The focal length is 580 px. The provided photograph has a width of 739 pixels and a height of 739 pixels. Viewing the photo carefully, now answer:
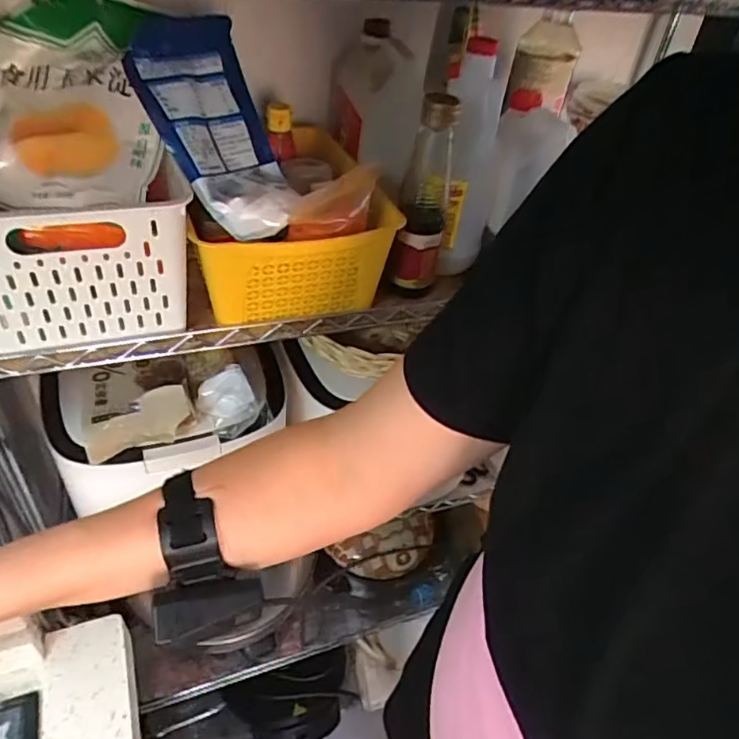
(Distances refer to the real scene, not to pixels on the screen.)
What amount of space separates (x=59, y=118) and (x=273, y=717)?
111.6cm

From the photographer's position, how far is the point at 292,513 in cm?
39.5

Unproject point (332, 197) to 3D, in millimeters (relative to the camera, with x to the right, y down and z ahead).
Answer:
(-32, -147, 495)

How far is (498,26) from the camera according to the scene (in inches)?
27.05

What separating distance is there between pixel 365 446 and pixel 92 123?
0.374 metres

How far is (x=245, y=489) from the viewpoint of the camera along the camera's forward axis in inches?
15.51

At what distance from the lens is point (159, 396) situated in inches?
22.55

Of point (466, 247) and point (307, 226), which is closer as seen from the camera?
point (307, 226)

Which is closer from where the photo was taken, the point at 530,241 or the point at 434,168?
the point at 530,241

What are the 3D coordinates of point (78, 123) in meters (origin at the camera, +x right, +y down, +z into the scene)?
(-0.250, -0.211, 0.497)

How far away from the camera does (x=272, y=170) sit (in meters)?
0.531

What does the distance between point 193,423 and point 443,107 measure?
0.393m

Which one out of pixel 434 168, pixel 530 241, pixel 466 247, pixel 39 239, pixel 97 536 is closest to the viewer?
pixel 530 241

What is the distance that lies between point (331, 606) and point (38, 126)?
0.892 metres

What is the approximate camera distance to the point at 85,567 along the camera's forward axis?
1.189 ft

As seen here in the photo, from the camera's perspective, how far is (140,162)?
50.0 cm

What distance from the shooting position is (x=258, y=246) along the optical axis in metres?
0.464

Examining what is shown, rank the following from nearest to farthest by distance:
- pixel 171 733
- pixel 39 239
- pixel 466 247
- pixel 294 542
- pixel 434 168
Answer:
1. pixel 294 542
2. pixel 39 239
3. pixel 434 168
4. pixel 466 247
5. pixel 171 733

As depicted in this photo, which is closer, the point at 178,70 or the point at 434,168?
the point at 178,70

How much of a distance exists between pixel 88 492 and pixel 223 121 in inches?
15.27

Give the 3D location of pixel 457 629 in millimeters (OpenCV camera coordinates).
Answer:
(68, 201, 449)

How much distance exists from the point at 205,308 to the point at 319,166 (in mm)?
200

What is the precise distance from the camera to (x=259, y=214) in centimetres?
46.7
